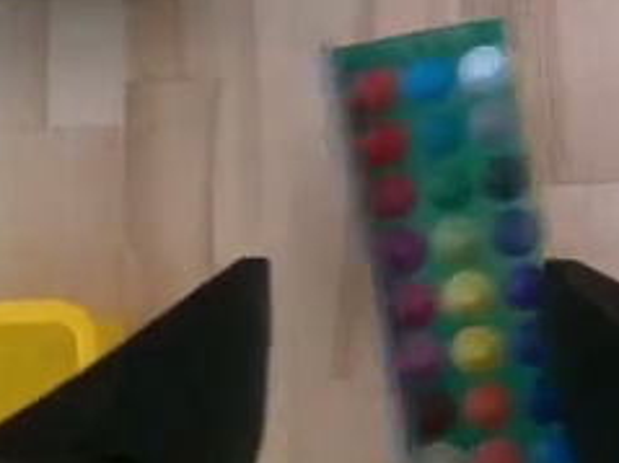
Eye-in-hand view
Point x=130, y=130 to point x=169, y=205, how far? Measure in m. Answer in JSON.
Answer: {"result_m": 0.024}
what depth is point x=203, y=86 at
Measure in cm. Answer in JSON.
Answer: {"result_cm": 22.9}
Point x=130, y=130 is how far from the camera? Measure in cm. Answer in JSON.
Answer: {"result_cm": 23.2}
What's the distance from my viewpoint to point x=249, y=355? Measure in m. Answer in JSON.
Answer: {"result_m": 0.092}
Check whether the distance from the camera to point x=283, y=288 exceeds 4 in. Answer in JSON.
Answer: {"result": true}
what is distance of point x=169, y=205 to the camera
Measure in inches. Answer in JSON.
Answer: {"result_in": 9.1}
